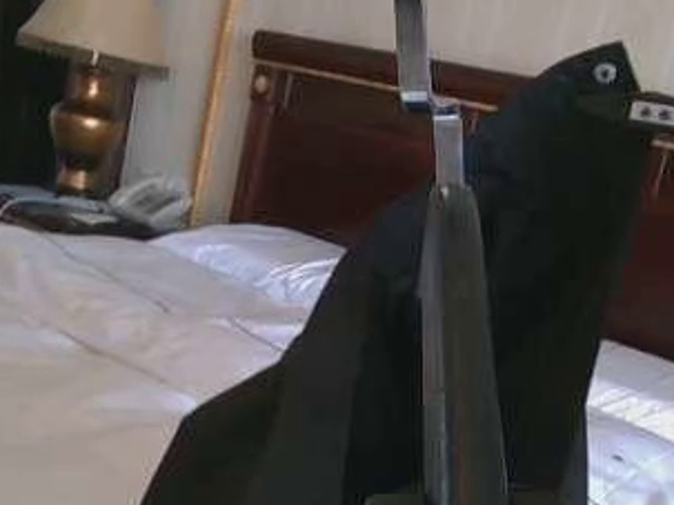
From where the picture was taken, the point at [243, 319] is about 1.48 meters away.
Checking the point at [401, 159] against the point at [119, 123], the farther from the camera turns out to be the point at [119, 123].
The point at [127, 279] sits 1.62 meters from the camera.
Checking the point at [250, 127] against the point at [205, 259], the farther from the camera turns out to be the point at [250, 127].
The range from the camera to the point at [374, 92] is 2.32 meters.
